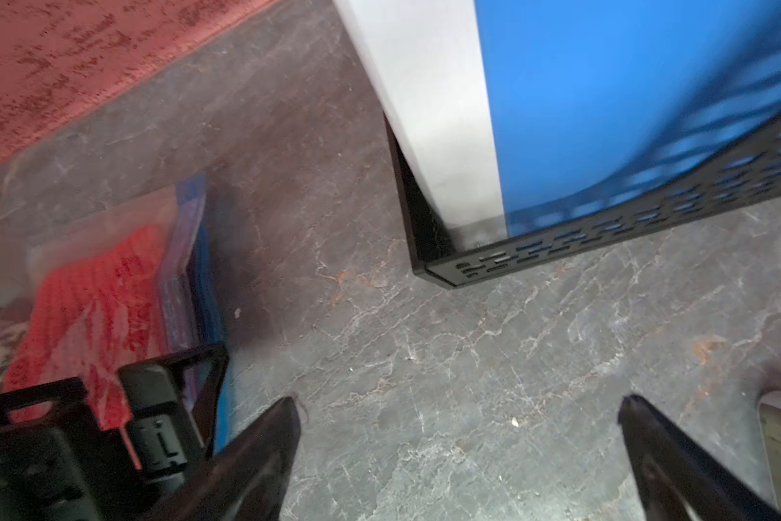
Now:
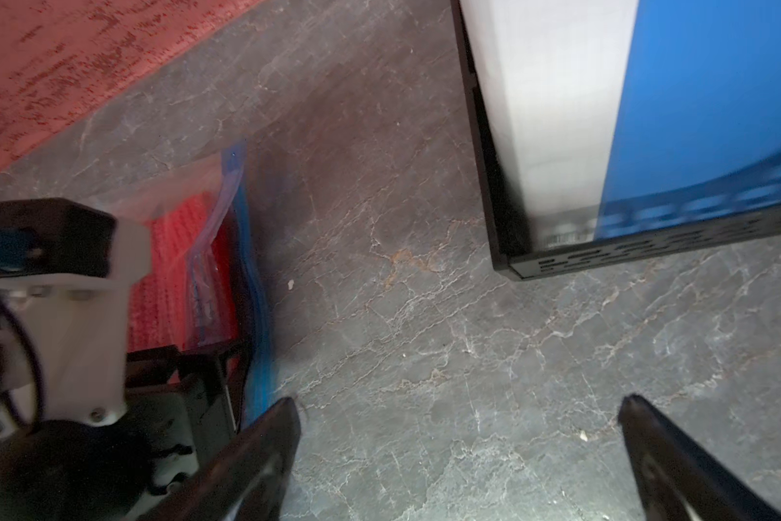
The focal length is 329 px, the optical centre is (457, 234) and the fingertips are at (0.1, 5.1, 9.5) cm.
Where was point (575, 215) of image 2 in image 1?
[487, 225]
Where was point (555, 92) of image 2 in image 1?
[440, 122]
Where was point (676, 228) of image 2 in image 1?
[563, 229]
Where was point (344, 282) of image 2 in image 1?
[291, 306]
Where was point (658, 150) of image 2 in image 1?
[536, 165]
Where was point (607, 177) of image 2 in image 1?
[502, 188]
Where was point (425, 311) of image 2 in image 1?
[369, 325]
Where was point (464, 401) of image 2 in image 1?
[409, 405]
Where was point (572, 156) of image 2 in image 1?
[469, 174]
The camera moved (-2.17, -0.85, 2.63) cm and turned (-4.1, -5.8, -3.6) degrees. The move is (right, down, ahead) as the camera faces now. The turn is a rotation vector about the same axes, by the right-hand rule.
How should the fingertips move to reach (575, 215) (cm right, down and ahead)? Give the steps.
In image 1: (487, 225)
Lens distortion: small
Corrected for the turn = (487, 225) rotated by (4.1, 5.8, 3.6) degrees = (522, 204)
Parallax in x = 522 − 575 = -53 px
Pixels from centre = 522 − 457 = 65 px
Depth = (focal length × move right − pixels from centre × move ahead) / parallax = (329 × (-2.17) − 65 × 2.63) / (-53) = (-713.93 − 170.95) / (-53) = -884.88 / (-53) = 16.7 cm
Right of the camera = (x − centre x) × depth / focal length = (575 − 457) × 16.7 / 329 = 6.0 cm
Down from the camera = (y − centre y) × depth / focal length = (215 − 234) × 16.7 / 329 = -1.0 cm
From the fingertips = (right, down, depth) − fingertips = (6.0, -1.0, 16.7) − (0.1, 5.1, 9.5) = (5.9, -6.1, 7.2) cm
Between the fingers? no
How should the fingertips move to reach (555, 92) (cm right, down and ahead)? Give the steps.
In image 1: (440, 122)
Lens distortion: small
Corrected for the turn = (440, 122) rotated by (4.1, 5.8, 3.6) degrees = (481, 95)
Parallax in x = 481 − 555 = -74 px
Pixels from centre = 481 − 457 = 24 px
Depth = (focal length × move right − pixels from centre × move ahead) / parallax = (329 × (-2.17) − 24 × 2.63) / (-74) = (-713.93 − 63.12) / (-74) = -777.05 / (-74) = 10.5 cm
Right of the camera ≈ 3.1 cm
Down from the camera ≈ -4.2 cm
From the fingertips = (right, down, depth) − fingertips = (3.1, -4.2, 10.5) − (0.1, 5.1, 9.5) = (3.0, -9.3, 1.0) cm
Between the fingers? no
